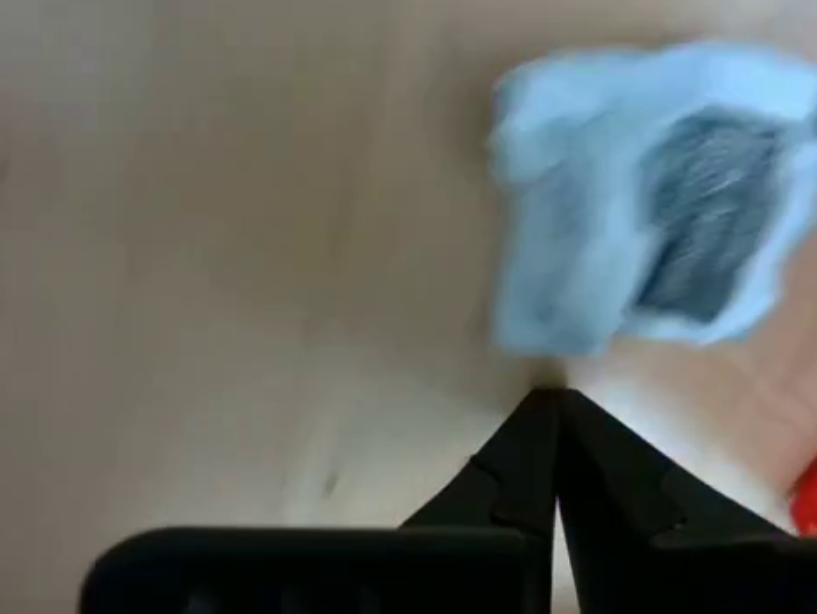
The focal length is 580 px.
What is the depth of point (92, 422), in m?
0.07
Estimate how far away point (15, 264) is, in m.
0.06
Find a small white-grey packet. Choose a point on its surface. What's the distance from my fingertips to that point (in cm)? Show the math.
Where the fingertips would meet: at (549, 413), depth ≈ 11.0 cm
Small white-grey packet: at (660, 200), depth ≈ 7.9 cm
Ahead = object depth − fingertip depth = 7.9 − 11.0 = -3.1 cm
Right of the fingertips ≈ 1.3 cm
Down from the fingertips ≈ -3.5 cm
Distance = √(ahead² + right² + down²) = √((-3.1)² + 1.3² + (-3.5)²) = 4.9 cm
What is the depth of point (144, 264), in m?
0.07
